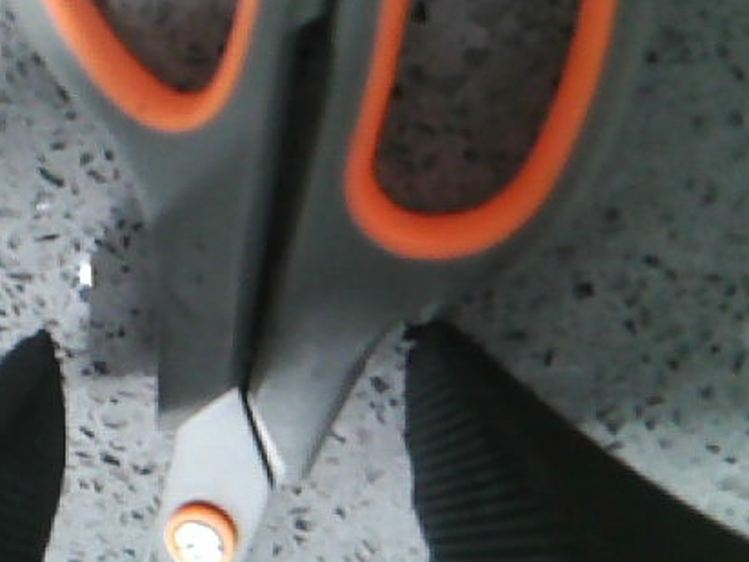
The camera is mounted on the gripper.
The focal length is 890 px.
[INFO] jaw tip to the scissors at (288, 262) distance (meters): 0.019
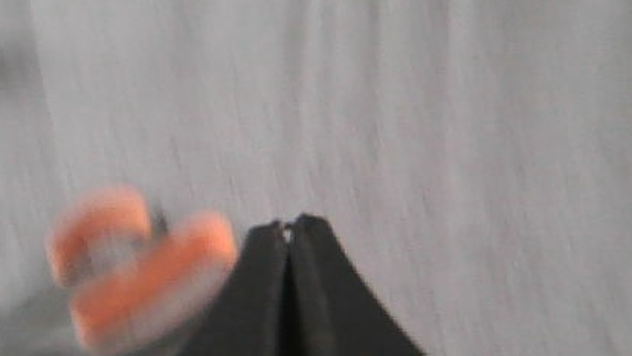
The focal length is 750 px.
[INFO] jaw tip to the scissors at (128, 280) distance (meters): 0.149
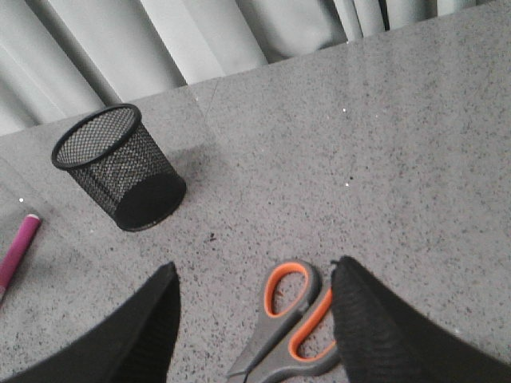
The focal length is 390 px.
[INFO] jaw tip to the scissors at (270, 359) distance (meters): 0.147
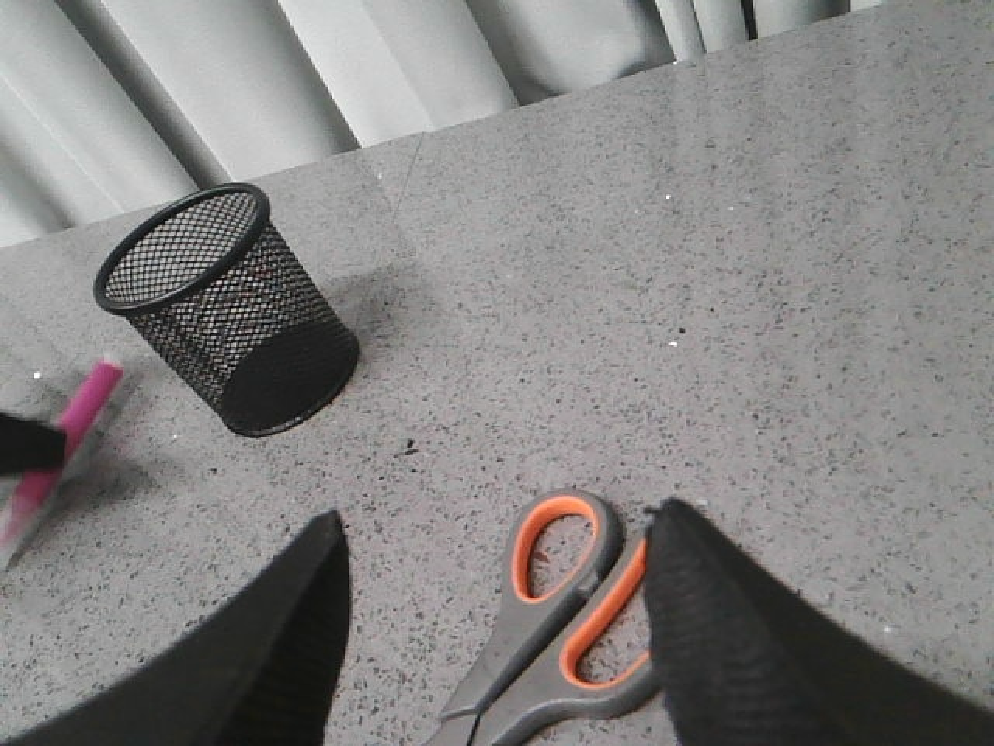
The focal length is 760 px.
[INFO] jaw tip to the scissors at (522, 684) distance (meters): 0.144
